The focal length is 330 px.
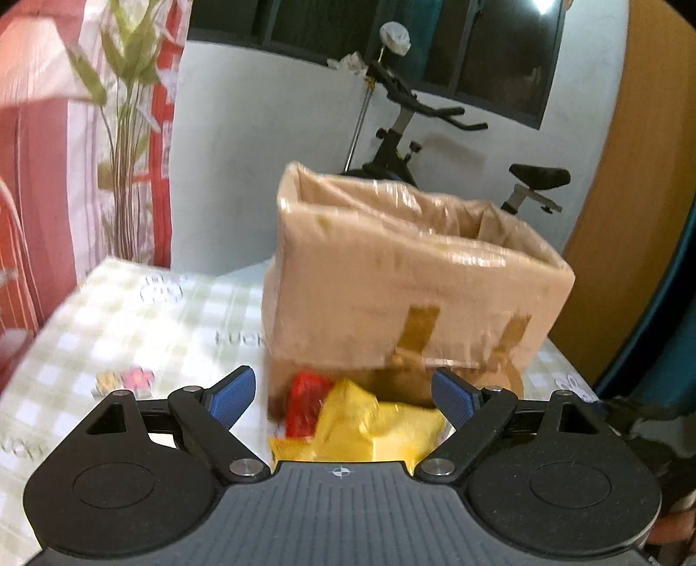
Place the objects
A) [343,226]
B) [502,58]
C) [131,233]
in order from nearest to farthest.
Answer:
[343,226] < [131,233] < [502,58]

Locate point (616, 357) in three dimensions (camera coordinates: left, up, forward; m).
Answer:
(-0.773, -0.175, 0.661)

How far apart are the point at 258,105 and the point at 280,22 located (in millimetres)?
466

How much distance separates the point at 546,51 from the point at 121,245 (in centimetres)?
173.3

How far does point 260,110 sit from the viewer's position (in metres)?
1.106

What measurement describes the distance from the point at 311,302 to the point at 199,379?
0.639 feet

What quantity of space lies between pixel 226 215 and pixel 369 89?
1.000 metres

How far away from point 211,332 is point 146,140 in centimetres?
47.6

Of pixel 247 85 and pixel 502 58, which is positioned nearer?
pixel 247 85

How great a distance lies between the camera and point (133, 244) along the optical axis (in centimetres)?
61.1

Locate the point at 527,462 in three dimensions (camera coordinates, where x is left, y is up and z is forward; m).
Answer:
(-0.040, -0.036, 0.055)

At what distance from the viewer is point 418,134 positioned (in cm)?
143.0

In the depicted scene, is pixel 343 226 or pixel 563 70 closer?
pixel 343 226

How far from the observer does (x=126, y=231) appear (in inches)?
22.69

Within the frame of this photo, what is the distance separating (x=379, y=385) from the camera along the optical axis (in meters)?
0.304

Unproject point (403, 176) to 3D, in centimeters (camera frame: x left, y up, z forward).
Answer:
(-25.7, 50.1, 129.1)

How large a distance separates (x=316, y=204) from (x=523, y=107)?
1.348 meters

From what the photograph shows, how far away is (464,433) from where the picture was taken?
71mm

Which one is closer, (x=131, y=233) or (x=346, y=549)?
(x=346, y=549)

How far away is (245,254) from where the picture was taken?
1.438 metres

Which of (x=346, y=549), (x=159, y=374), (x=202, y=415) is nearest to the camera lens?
(x=346, y=549)

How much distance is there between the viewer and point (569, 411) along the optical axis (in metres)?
0.076

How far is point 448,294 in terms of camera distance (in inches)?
9.90
